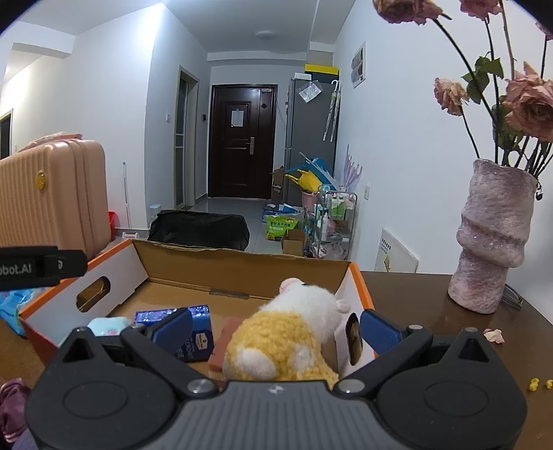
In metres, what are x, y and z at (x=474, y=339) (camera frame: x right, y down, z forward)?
(0.070, 0.032, 0.067)

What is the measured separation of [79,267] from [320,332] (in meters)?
0.18

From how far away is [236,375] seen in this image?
5.97 inches

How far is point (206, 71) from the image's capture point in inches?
138.29

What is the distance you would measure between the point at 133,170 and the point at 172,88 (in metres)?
1.21

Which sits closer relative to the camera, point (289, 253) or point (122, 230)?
point (289, 253)

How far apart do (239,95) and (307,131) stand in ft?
6.97

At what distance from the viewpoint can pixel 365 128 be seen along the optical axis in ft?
5.35

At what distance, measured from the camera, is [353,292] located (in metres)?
0.28

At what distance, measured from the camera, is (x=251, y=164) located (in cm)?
432.2

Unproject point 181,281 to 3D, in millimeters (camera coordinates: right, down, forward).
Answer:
(-142, 47, 362)

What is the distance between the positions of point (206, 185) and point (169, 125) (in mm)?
1759

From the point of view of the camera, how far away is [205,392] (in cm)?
5.4

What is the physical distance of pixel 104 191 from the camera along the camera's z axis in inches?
15.63

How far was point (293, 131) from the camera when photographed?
8.418 ft

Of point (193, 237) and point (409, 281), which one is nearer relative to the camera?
point (409, 281)

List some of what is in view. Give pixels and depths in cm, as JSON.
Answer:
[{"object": "yellow-and-white plush", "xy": [287, 339], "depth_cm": 15.0}, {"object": "vase", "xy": [491, 235], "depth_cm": 27.9}]

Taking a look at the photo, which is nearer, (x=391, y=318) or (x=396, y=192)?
(x=391, y=318)
